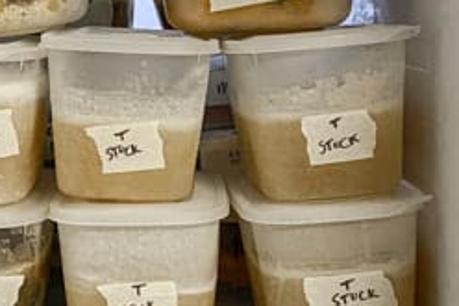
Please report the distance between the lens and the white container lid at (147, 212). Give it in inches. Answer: 32.5 inches
